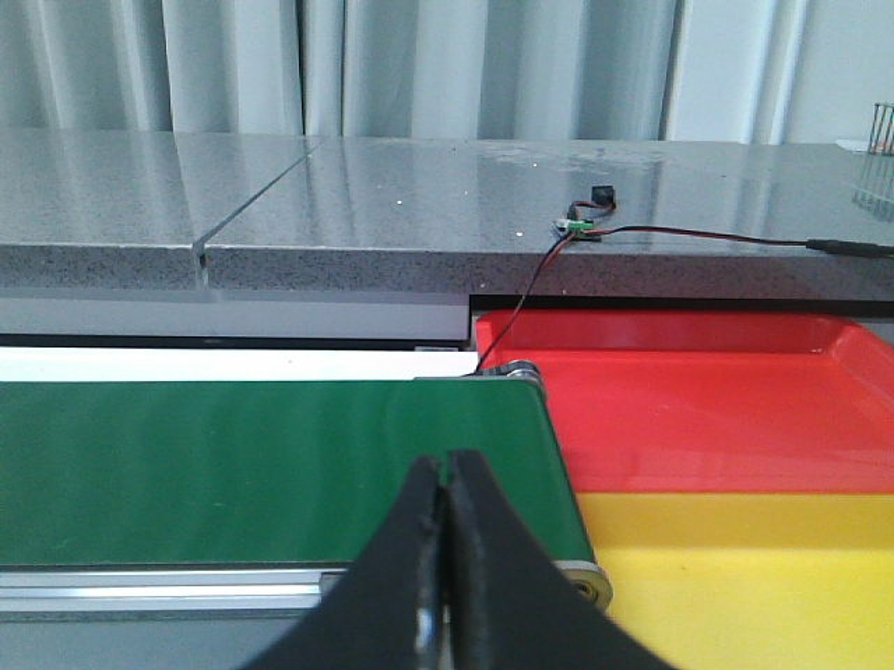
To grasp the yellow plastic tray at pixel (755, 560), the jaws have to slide right.
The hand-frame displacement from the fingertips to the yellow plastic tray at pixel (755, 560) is 16.1 cm right, 17.9 cm down and 20.4 cm forward.
